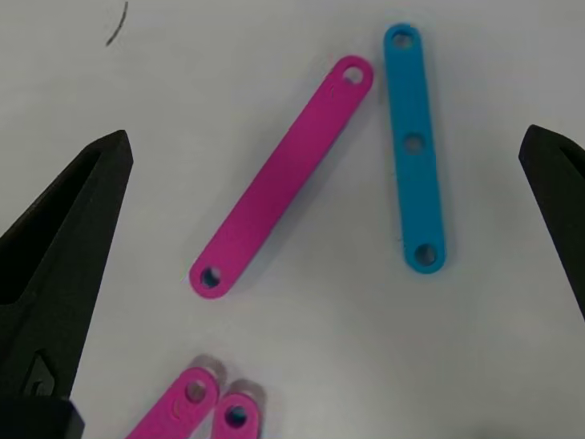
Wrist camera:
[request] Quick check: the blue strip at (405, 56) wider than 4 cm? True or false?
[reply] false
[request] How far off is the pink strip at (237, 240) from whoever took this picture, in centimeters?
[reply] The pink strip at (237, 240) sits about 23.1 cm away.
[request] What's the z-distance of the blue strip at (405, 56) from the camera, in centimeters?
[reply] I'd estimate 24.5 cm.
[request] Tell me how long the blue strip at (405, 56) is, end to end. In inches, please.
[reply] My estimate is 4.6 in.
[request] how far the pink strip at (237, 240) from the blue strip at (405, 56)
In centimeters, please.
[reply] It's about 11.5 cm.
